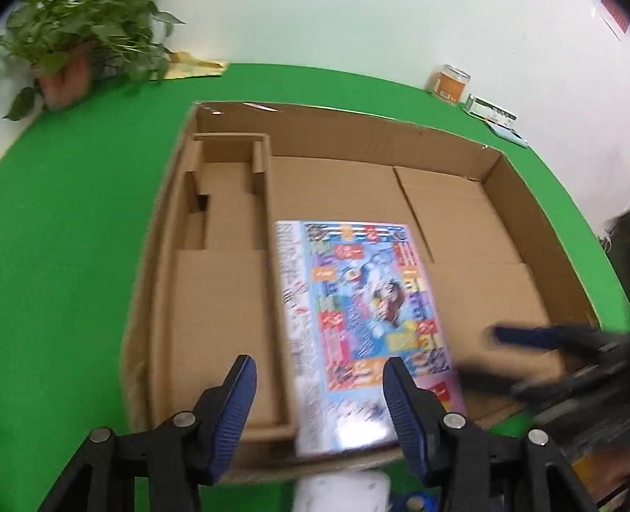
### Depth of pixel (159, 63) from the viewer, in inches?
The camera is 20.6 inches from pixel (159, 63).

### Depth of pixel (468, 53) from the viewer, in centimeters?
Roughly 66.2 centimeters.

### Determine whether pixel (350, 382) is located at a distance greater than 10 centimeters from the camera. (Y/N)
Y

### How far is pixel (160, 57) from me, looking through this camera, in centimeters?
Pixel (160, 57) sits about 51.8 centimeters away.

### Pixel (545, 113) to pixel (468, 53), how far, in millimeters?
Around 462 millimeters.

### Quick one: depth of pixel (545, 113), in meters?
Close to 0.807 meters.

